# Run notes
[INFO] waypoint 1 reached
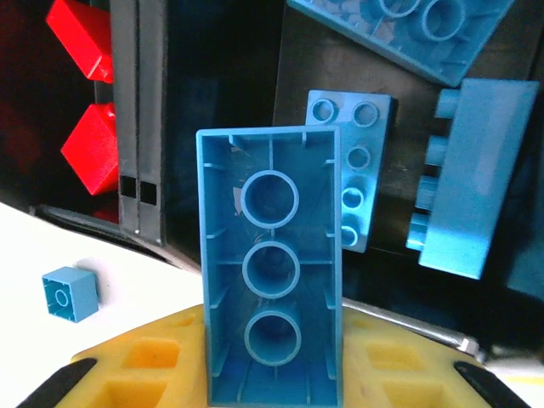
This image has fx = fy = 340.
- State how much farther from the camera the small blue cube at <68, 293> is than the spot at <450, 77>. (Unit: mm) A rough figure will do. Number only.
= 129
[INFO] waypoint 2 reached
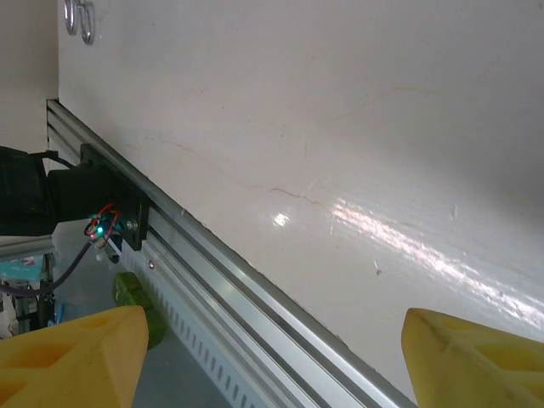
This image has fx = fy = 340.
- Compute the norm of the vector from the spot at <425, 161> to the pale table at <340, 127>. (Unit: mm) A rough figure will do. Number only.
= 49
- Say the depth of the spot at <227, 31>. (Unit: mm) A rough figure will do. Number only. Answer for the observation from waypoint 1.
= 114
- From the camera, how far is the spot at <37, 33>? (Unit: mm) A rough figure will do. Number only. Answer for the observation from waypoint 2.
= 554
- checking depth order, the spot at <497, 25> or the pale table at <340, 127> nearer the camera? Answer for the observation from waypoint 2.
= spot at <497, 25>
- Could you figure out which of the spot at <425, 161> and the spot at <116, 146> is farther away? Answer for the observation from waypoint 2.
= spot at <116, 146>
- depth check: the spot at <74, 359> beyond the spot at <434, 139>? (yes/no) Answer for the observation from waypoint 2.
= no
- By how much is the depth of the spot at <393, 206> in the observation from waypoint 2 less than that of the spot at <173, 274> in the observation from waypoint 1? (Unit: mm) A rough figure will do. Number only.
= 52
